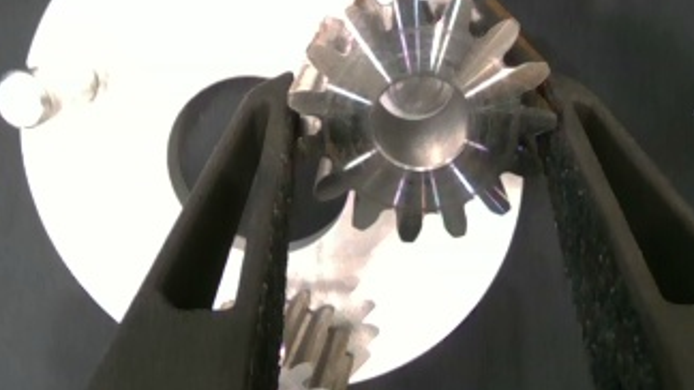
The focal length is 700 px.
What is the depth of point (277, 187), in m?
0.10
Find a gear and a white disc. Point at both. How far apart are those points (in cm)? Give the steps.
Gear: at (405, 93), depth ~ 10.6 cm
White disc: at (195, 1), depth ~ 17.0 cm
Gap across the image ~ 5.3 cm
Depth gap = 17.0 - 10.6 = 6.4 cm
Total distance = sqrt(gap across the image**2 + depth gap**2) = sqrt(5.3**2 + 6.4**2) = 8.3 cm
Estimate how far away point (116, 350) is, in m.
0.07
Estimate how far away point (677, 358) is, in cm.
7.0
